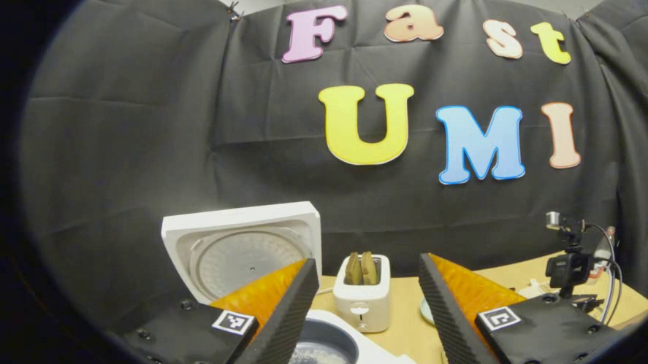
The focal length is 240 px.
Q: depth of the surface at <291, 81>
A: 74.2 cm
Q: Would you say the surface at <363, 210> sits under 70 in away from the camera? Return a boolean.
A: true
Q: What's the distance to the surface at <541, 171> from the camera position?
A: 55.4 cm
